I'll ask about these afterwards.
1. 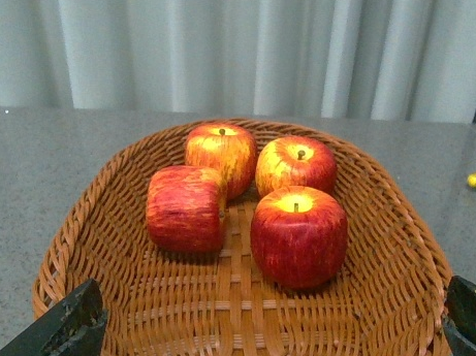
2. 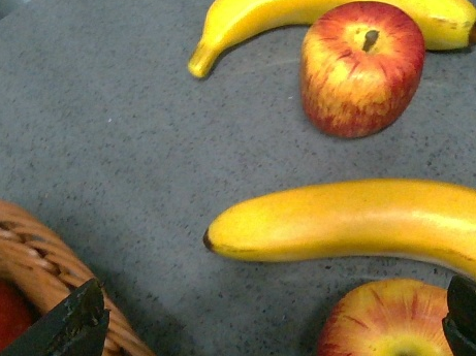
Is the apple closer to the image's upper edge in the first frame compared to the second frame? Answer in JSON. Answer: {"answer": "no"}
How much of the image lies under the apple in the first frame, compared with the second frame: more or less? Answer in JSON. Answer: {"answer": "less"}
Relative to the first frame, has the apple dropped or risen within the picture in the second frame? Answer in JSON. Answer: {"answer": "risen"}
